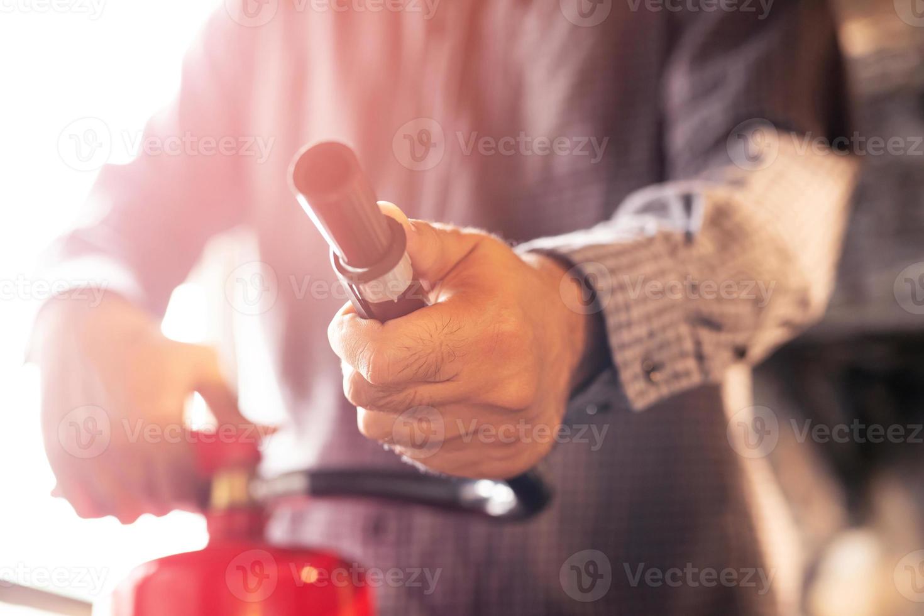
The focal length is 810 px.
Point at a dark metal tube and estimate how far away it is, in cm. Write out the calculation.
Location: (341, 202)
Edges: (310, 147), (376, 263)
Size in pixels = sqrt((376 - 310)**2 + (263 - 147)**2) = 133 px
Actual size ~ 5.5 cm
Distance = focal length * actual size / size in pixels = 810 * 5.5 / 133 = 33.5 cm
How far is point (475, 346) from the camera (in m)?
0.43
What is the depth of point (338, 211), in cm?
33.0
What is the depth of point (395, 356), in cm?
39.4
